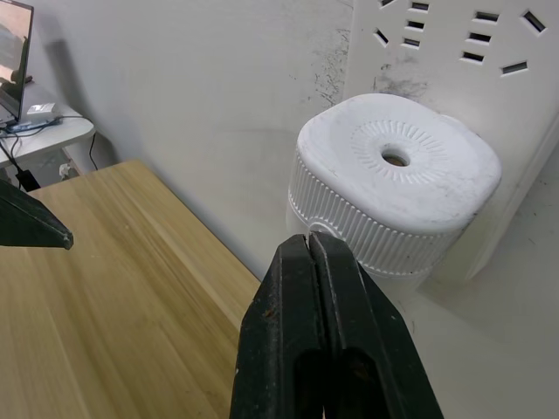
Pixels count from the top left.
> Check whether the distance from the camera to the point at 537,67 is below 200 millimetres.
Yes.
> Q: distance between the point at 35,381 and the mosquito repellent heater at 393,179, in mm?
I get 354 millimetres.
> I'd like to know which is nearer the camera: the point at 376,97 or the mosquito repellent heater at 393,179.
The mosquito repellent heater at 393,179 is the nearer one.
